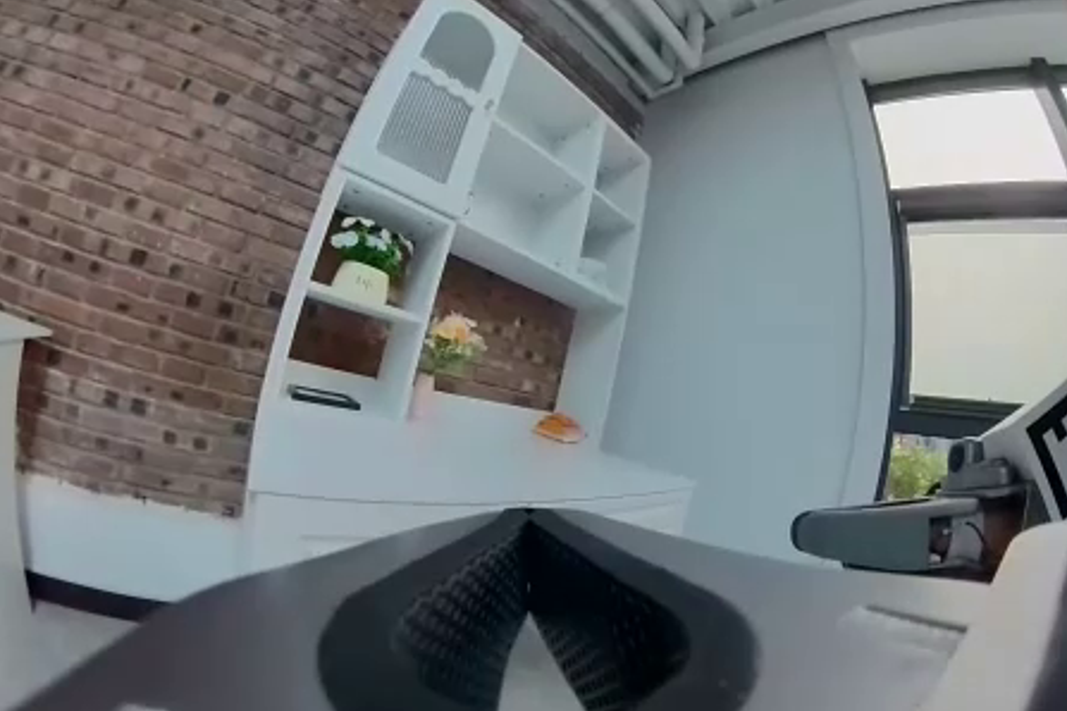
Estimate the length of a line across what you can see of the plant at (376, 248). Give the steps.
Actual size ≈ 15.3 cm
Opposite edges: (341, 232), (404, 261)
Size in the image = sqrt((404 - 341)^2 + (261 - 232)^2) = 69 px
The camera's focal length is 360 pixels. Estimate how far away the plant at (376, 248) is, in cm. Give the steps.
Distance from the camera = focal length * actual size / size in the image = 360 * 15.3 / 69 = 79.8 cm
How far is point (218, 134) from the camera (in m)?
0.700
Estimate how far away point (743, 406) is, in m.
1.152
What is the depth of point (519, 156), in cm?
103.8
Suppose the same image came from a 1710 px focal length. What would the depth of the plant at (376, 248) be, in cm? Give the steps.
Distance from the camera = focal length * actual size / size in the image = 1710 * 15.3 / 69 = 379.2 cm
